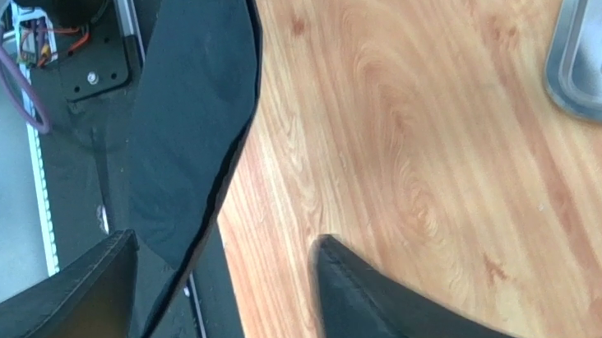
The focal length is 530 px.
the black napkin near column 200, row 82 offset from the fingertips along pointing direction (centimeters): 6
